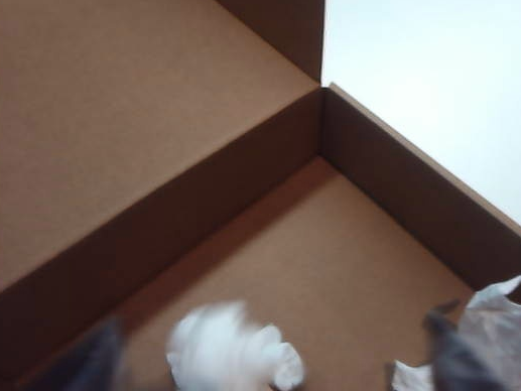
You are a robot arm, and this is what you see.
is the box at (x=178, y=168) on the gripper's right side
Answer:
no
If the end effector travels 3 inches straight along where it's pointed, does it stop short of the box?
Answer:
yes
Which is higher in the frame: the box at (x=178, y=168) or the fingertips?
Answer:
the box at (x=178, y=168)
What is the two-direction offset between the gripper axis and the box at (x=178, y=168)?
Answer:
2.1 inches to the left, then 1.1 inches down
